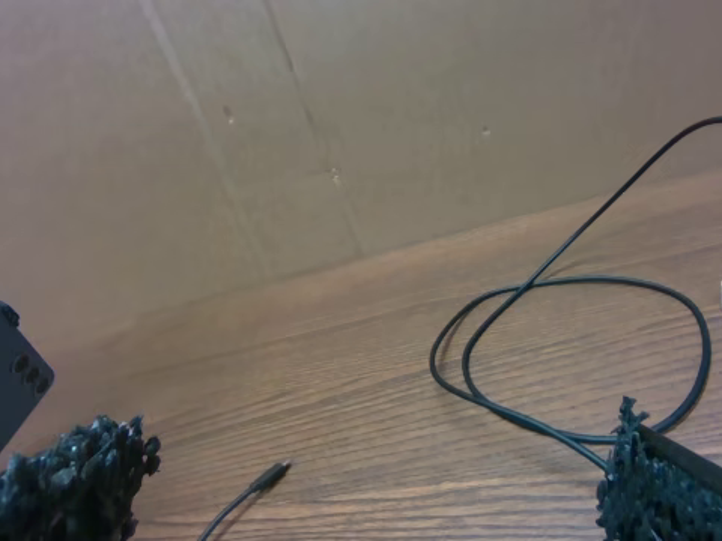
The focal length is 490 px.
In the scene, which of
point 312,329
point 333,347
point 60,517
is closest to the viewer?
point 60,517

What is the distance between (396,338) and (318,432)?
119 mm

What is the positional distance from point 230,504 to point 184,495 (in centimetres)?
5.5

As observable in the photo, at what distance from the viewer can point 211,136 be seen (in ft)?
2.042

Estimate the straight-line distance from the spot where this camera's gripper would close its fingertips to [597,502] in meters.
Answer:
0.222

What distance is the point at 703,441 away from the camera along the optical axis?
0.864ft

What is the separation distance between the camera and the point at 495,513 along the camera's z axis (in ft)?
0.895

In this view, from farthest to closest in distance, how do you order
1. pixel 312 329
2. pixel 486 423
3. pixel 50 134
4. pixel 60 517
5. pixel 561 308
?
pixel 50 134
pixel 312 329
pixel 561 308
pixel 486 423
pixel 60 517

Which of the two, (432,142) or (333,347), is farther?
(432,142)

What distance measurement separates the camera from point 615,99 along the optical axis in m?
0.522

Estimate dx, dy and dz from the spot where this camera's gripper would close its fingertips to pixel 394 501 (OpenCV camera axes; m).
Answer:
(0.018, 0.110, 0.209)

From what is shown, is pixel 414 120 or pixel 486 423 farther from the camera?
pixel 414 120

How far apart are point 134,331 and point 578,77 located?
66.9 centimetres

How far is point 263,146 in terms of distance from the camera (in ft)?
2.023

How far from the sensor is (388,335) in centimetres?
47.1

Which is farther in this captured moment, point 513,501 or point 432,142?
point 432,142

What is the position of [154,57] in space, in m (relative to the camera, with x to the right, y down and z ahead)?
(-0.248, -0.256, 0.590)

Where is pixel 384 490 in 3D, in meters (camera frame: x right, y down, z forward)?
(0.015, 0.143, 0.315)

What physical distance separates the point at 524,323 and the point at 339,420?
0.175 metres

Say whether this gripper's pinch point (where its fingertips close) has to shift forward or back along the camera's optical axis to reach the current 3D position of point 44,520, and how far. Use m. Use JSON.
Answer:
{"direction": "back", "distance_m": 0.024}

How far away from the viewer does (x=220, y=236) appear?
68.4cm

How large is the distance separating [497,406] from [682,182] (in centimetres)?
37.9

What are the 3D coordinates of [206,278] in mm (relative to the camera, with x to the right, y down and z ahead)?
(-224, 12, 720)

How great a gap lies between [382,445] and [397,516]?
0.198 ft

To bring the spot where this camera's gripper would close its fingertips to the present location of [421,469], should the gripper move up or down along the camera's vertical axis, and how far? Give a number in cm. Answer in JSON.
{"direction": "down", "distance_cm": 9.6}

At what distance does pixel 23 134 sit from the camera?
0.664m

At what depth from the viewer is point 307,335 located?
52.9 cm
